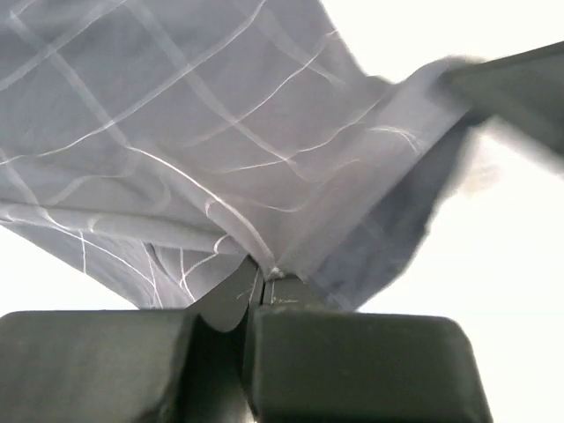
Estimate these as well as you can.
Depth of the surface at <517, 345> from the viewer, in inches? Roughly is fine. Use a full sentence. The range from the camera to the surface at <517, 345> is 12 in.
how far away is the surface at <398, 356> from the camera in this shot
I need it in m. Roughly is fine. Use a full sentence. Along the camera's viewing axis, the surface at <398, 356> is 0.03 m out.
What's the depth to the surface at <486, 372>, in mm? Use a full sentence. From where the picture was taken, the surface at <486, 372> is about 323 mm away.
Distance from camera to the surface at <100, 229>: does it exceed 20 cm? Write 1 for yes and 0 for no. 1
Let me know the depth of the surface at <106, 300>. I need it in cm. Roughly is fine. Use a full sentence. Seen from the camera, the surface at <106, 300> lies at a depth of 37 cm.
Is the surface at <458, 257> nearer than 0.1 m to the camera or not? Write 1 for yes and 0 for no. 0
